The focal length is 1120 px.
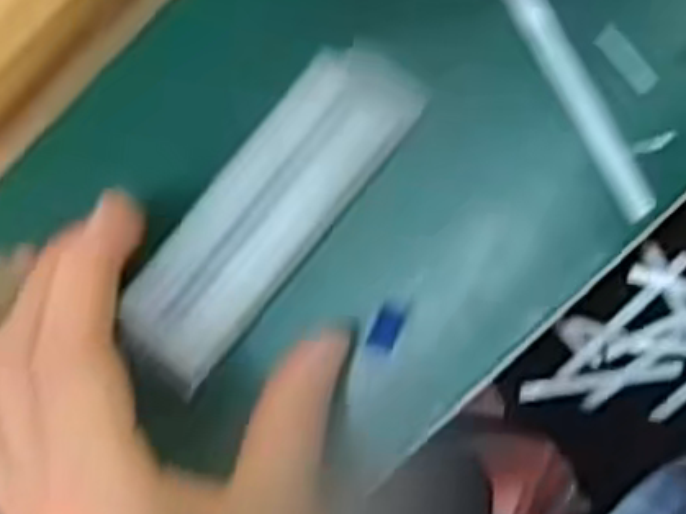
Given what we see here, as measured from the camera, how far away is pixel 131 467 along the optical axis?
268 millimetres

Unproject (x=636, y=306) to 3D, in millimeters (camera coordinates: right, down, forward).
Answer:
(124, 21, 464)

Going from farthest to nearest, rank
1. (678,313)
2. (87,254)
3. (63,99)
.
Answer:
(678,313) > (63,99) > (87,254)

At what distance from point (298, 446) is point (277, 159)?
74 millimetres

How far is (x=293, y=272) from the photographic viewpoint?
1.010ft

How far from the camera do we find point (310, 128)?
291mm

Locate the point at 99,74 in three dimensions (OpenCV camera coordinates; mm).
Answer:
(-65, -50, 320)

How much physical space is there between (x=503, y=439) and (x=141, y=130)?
0.748 ft

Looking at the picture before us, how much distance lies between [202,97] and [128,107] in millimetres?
21

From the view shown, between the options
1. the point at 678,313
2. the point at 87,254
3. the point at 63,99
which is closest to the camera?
the point at 87,254

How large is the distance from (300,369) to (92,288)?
0.183 feet

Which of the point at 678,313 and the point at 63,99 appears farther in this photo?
the point at 678,313

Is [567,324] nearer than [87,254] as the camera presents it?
No

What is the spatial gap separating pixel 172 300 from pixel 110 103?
0.212 feet

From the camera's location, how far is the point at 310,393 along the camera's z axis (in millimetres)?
297

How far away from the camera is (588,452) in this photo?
0.474m

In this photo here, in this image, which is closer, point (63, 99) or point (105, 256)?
point (105, 256)

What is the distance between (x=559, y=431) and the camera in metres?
0.478

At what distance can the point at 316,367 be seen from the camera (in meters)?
0.298

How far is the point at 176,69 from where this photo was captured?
32.7cm

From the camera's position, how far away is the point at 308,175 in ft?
0.963

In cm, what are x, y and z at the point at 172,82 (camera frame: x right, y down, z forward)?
(-4.7, -4.9, 32.9)

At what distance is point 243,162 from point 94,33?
0.050 meters
